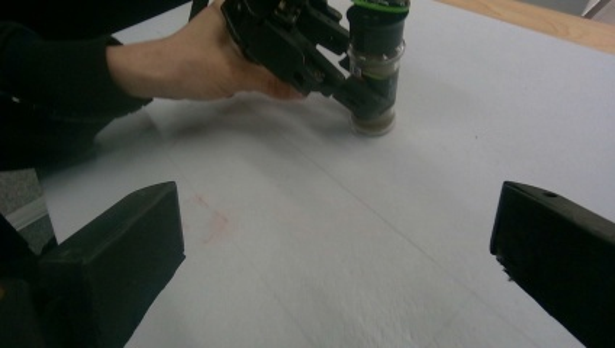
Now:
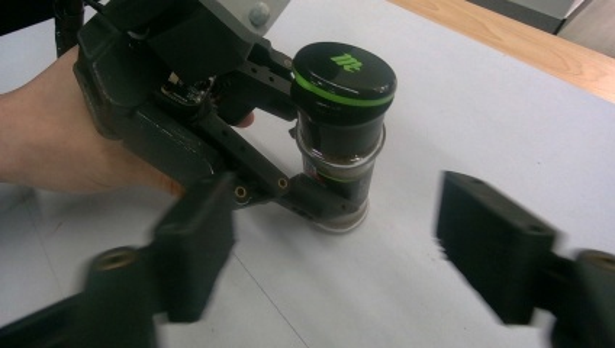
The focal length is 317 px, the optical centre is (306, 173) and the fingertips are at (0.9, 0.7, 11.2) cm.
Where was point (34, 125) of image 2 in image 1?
[188, 49]
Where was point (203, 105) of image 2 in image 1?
[294, 27]
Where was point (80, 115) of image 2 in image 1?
[215, 42]
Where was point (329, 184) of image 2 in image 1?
[369, 83]
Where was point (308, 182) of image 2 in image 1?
[355, 80]
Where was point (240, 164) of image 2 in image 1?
[316, 62]
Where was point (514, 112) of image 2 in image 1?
[507, 58]
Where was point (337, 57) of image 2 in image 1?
out of view
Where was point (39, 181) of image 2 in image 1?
[186, 89]
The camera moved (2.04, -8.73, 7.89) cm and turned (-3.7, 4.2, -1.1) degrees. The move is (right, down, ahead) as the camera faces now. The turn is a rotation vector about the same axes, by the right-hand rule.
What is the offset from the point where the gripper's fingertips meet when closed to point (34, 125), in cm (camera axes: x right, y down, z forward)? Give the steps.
In image 1: (188, 49)
Lens distortion: small
Without the rotation = (188, 49) rotated by (3.7, -4.2, 1.1) degrees = (160, 18)
Disparity in x = 160 - 34 = 126 px
Pixels from centre = 160 - 306 = -146 px
Depth = (focal length * move right - pixels from centre * move ahead) / disparity = (317 * 2.04 - (-146) * 7.89) / 126 = (646.68 - (-1151.94)) / 126 = 1798.62 / 126 = 14.3 cm
Right of the camera ~ -12.5 cm
Down from the camera ~ -2.2 cm
From the fingertips = (right, down, depth) - fingertips = (-12.5, -2.2, 14.3) - (0.9, 0.7, 11.2) = (-13.4, -2.9, 3.1) cm
Between the fingers? no
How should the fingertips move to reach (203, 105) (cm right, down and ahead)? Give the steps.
In image 1: (294, 27)
Lens distortion: small
Without the rotation = (294, 27) rotated by (3.7, -4.2, 1.1) degrees = (273, 0)
Disparity in y = 0 - 105 = -105 px
Pixels from centre = 0 - 173 = -173 px
Depth = (focal length * move down - pixels from centre * move ahead) / disparity = (317 * (-8.73) - (-173) * 7.89) / (-105) = (-2767.41 - (-1364.97)) / (-105) = -1402.44 / (-105) = 13.4 cm
Right of the camera = (x - centre x) * depth / focal length = (203 - 306) * 13.4 / 317 = -4.4 cm
Down from the camera = (y - centre y) * depth / focal length = (105 - 173) * 13.4 / 317 = -2.9 cm
From the fingertips = (right, down, depth) - fingertips = (-4.4, -2.9, 13.4) - (0.9, 0.7, 11.2) = (-5.3, -3.6, 2.2) cm
Between the fingers? no
